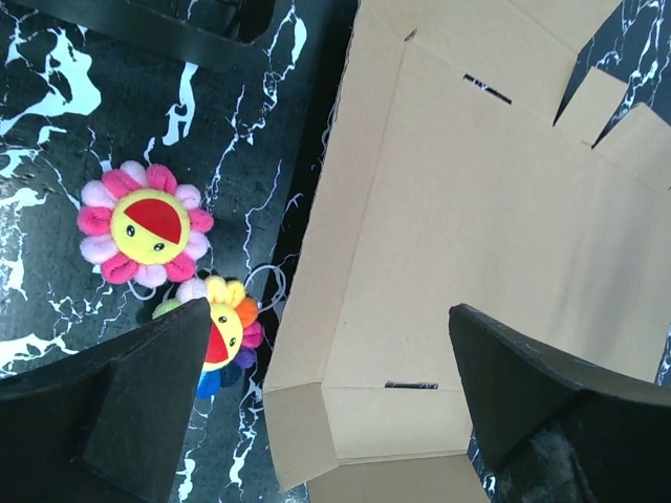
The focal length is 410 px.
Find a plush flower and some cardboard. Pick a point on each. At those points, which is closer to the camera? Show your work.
Plush flower: at (143, 222), depth: about 20.9 cm
Cardboard: at (455, 199), depth: about 33.6 cm
Depths: 20.9 < 33.6
Closer to the camera: plush flower
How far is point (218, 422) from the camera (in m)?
0.269
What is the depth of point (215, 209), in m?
0.246
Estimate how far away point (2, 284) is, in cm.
20.2
